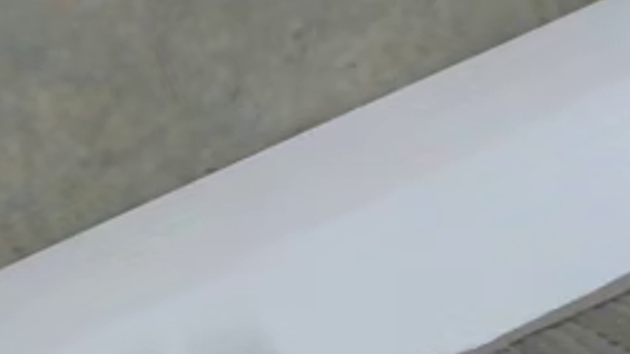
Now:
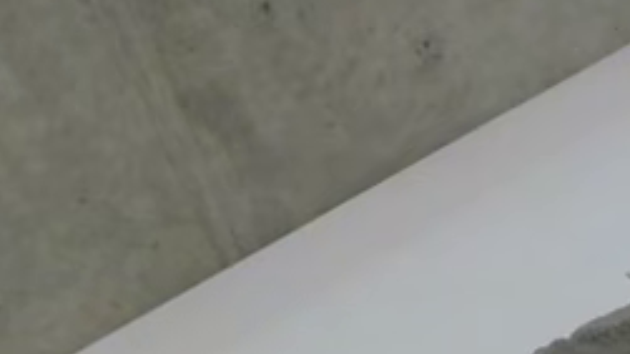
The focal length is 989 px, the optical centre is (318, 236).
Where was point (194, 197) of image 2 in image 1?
out of view
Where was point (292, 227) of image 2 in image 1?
out of view
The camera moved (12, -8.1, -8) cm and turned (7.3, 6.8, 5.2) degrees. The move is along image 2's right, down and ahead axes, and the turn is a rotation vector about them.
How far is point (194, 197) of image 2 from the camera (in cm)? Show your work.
In image 1: out of view, so can't triangulate
Depth ≈ 67.5 cm
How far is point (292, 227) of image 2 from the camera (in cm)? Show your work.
In image 1: out of view, so can't triangulate
Depth ≈ 70.9 cm
